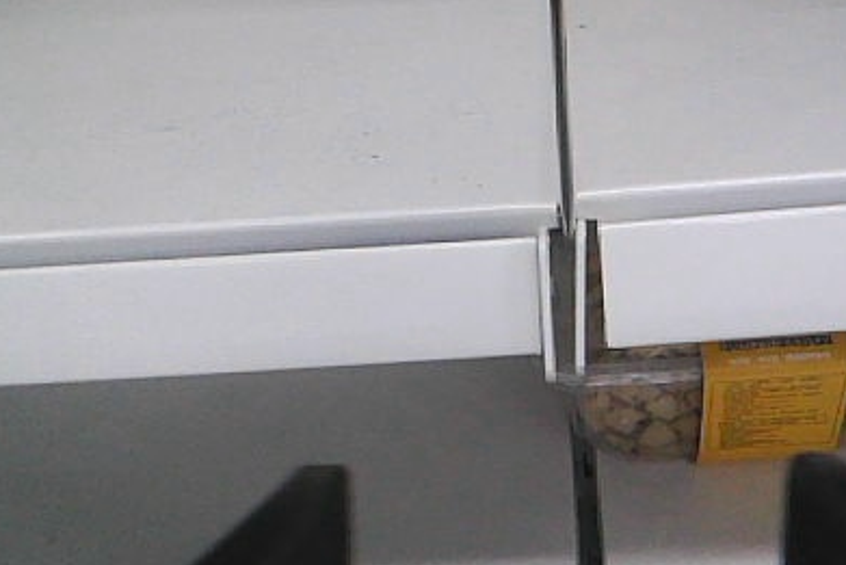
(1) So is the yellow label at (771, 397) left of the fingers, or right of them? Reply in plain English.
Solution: To center on the yellow label at (771, 397), the arm must translate right.
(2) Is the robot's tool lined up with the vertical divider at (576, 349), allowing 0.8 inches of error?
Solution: no
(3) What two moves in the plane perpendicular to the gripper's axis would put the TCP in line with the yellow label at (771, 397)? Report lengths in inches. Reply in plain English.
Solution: The in-plane displacement from the gripper axis to the yellow label at (771, 397) amounts to 4.2 inches right and 6.9 inches down.
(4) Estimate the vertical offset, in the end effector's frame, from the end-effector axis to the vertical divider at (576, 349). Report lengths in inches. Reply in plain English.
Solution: The gripper's vertical error to the vertical divider at (576, 349), expressed in its own frame, is 1.4 inches down.
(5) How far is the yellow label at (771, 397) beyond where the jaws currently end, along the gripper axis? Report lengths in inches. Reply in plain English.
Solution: For the fingertips to be even with the yellow label at (771, 397), the arm must advance 14.3 inches.
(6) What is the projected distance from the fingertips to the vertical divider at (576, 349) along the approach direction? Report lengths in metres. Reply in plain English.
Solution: Along the tool axis, the vertical divider at (576, 349) sits beyond the tool tip by 0.123 metres.
